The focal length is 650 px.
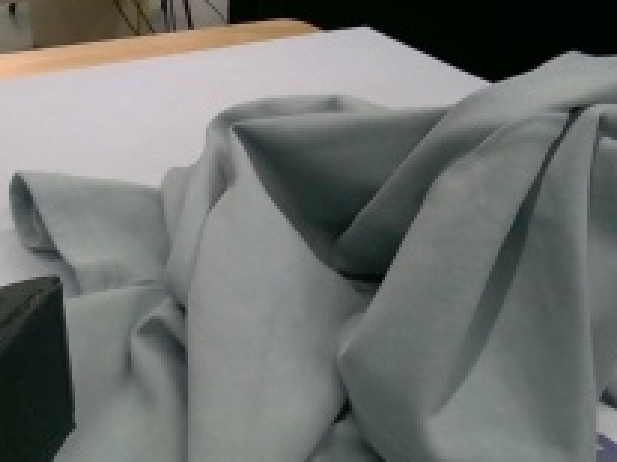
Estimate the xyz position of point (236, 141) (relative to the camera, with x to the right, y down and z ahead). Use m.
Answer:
(-0.029, -0.036, 0.262)

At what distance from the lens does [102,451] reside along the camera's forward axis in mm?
208

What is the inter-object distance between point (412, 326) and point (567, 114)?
0.08 m

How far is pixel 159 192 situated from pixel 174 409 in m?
0.11

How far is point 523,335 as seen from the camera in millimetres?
194

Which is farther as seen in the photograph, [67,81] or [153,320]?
[67,81]

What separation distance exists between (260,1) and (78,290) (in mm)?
1211

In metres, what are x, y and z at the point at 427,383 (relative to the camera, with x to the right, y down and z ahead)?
(0.035, 0.045, 0.190)

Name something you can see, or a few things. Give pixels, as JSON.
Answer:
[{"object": "cloth", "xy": [400, 248]}]

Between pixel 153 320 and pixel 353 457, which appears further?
pixel 153 320

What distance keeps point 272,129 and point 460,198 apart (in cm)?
9.2

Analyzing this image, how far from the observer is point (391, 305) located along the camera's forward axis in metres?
0.19

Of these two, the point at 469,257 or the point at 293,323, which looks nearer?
the point at 469,257

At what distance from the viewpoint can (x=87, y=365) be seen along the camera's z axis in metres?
0.23

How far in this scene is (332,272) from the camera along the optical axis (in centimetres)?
24.6

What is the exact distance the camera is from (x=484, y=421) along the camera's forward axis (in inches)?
7.70

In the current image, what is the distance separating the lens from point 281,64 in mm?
564

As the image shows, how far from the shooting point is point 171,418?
0.22m
